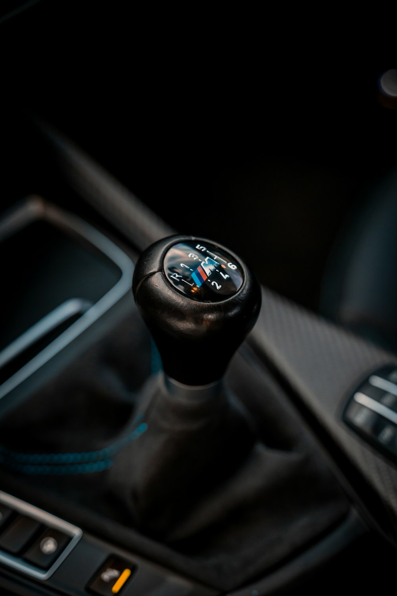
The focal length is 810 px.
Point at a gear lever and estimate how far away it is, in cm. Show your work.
Location: (190, 383)
Edge pixels: (169, 536), (205, 240)
Span in pixels = sqrt((205 - 169)**2 + (536 - 240)**2) = 298 px
Actual span ~ 12.5 cm
Depth = focal length * actual span / span in pixels = 810 * 12.5 / 298 = 34.0 cm
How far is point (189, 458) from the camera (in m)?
0.355
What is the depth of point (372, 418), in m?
0.359
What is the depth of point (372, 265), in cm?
45.4
